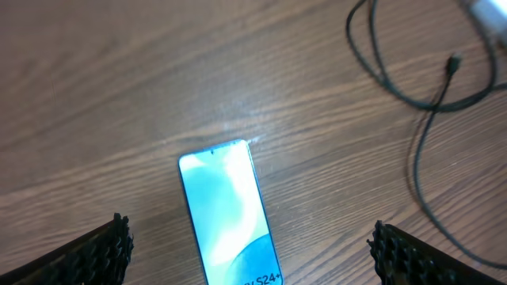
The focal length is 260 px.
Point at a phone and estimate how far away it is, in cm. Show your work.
Location: (217, 171)
Endpoints: (193, 229), (263, 211)
Size in pixels = √((263 − 193)² + (229 − 211)²) = 72 px
Physical size ≈ 7.3 cm
Distance = focal length × physical size / size in pixels = 260 × 7.3 / 72 = 26.4 cm
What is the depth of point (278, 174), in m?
0.283
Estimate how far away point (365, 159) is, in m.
0.300
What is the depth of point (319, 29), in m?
0.311
